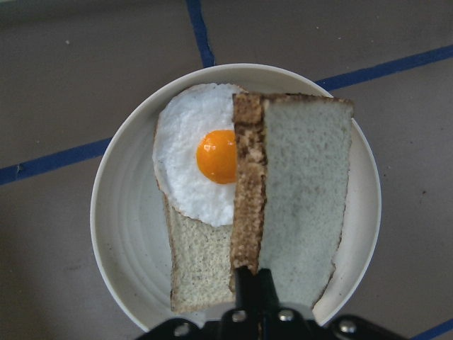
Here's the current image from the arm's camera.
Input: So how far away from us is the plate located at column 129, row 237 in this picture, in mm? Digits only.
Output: 215
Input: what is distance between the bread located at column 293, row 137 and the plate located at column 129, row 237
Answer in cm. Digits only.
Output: 12.9
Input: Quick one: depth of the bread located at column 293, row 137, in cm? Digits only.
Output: 14.8
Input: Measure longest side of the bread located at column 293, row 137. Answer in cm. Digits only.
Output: 9.9
